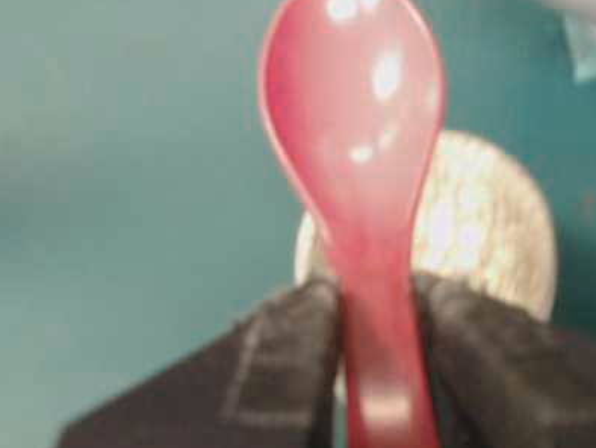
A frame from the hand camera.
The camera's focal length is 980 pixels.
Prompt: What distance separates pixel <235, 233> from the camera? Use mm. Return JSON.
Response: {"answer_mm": 285}

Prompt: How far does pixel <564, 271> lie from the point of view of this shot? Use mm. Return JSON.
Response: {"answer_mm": 258}

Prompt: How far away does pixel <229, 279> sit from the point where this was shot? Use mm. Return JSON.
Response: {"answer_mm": 276}

